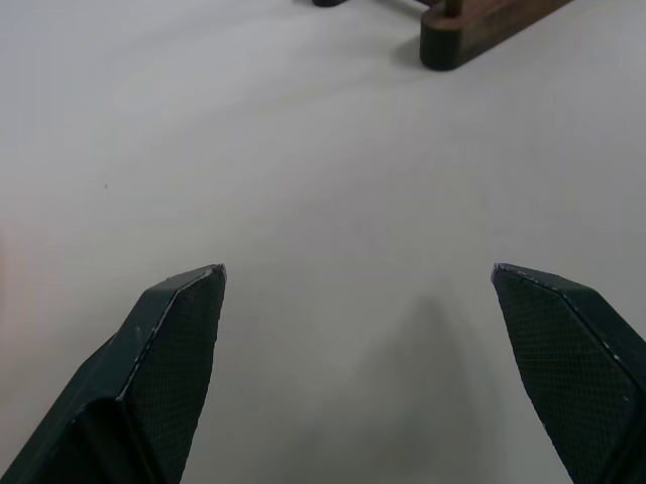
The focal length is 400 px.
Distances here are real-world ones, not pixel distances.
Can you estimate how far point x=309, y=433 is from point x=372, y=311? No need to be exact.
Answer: 4 cm
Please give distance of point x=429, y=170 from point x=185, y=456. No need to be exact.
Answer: 12 cm
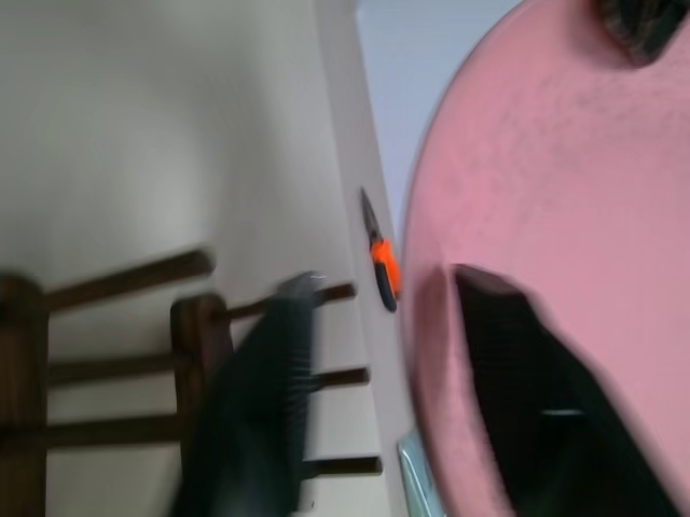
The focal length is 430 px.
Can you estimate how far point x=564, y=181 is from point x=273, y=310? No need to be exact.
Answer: 10 cm
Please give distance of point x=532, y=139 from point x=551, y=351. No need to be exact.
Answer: 8 cm
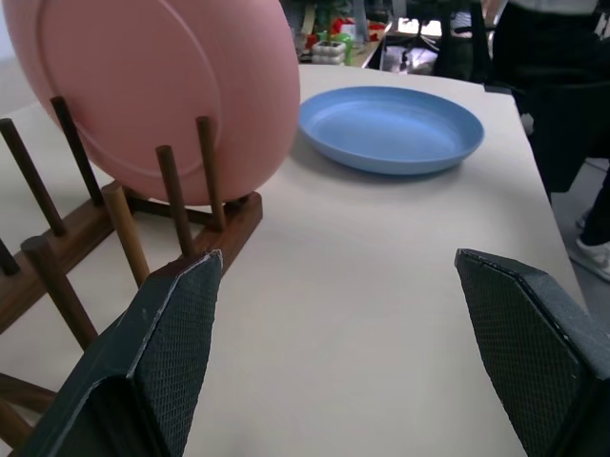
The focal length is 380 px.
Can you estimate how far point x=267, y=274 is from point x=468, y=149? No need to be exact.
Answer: 24 cm
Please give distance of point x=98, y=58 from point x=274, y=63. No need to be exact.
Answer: 11 cm
